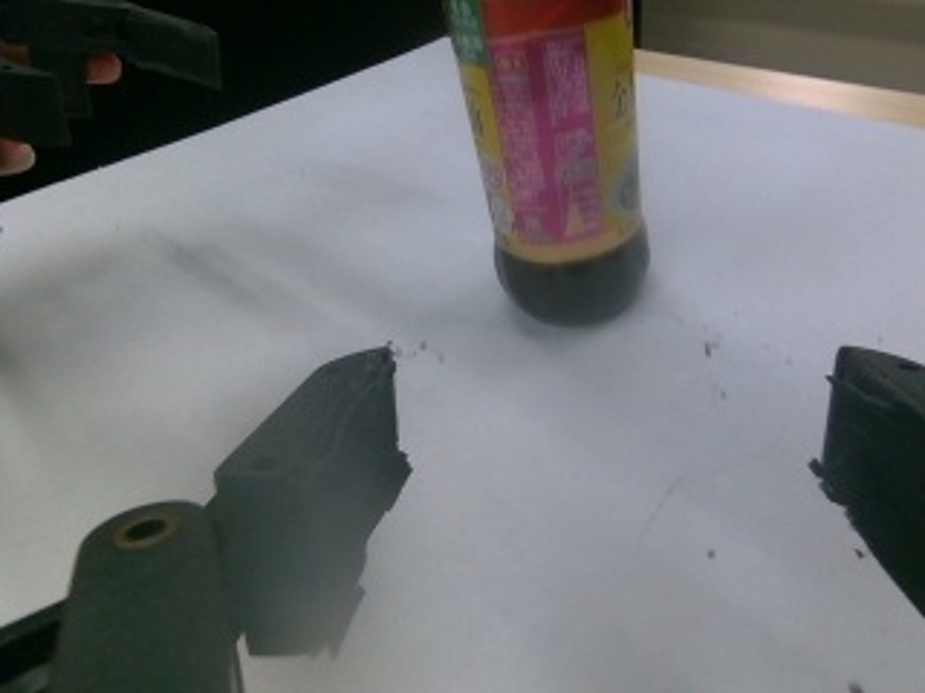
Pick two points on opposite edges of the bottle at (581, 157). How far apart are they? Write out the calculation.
Real size ≈ 5.7 cm
Edge pixels: (479, 164), (638, 154)
Apparent size = √((638 - 479)² + (164 - 154)²) = 159 px
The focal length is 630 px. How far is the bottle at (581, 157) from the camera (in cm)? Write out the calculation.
Distance from the camera = focal length × real size / apparent size = 630 × 5.7 / 159 = 22.6 cm
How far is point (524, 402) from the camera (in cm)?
23.5
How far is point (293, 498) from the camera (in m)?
0.065
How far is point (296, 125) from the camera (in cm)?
49.6
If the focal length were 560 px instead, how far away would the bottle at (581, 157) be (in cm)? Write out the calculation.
Distance from the camera = focal length × real size / apparent size = 560 × 5.7 / 159 = 20.1 cm
